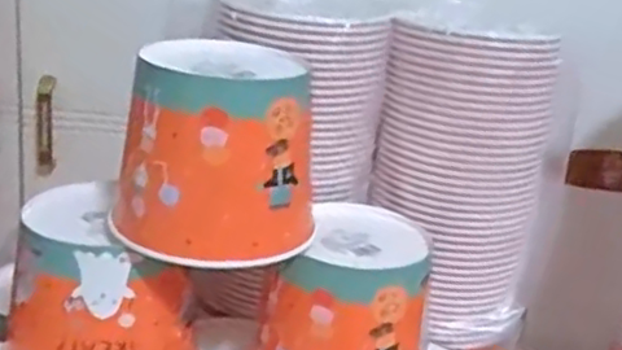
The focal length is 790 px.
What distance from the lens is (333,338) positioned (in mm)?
604

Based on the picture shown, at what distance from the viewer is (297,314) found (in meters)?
0.625

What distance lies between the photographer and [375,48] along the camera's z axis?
0.717 meters

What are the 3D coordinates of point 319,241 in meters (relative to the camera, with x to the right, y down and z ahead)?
(0.007, 0.055, 0.652)

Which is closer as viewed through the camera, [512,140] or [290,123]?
[290,123]

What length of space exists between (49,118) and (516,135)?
1.654ft

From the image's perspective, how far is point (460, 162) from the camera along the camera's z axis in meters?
0.736

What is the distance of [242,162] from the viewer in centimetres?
55.9

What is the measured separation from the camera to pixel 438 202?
74.1 cm

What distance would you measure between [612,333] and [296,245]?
40.1 centimetres

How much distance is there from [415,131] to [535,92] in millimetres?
119

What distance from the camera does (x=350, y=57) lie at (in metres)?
0.712

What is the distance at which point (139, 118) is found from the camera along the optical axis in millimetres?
580

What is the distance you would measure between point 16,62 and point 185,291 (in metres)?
0.396

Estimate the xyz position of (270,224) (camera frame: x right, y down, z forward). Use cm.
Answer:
(-3.0, 3.6, 58.1)

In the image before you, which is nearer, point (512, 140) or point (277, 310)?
point (277, 310)

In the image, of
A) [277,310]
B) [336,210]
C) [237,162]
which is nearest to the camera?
[237,162]

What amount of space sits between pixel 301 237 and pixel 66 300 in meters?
0.179

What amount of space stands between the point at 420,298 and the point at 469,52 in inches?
8.88

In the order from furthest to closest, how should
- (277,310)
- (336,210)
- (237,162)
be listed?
(336,210), (277,310), (237,162)

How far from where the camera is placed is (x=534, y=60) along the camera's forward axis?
2.313 ft

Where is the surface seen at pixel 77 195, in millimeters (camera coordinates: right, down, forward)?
(-200, 17, 689)

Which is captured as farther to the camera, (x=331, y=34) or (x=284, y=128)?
(x=331, y=34)
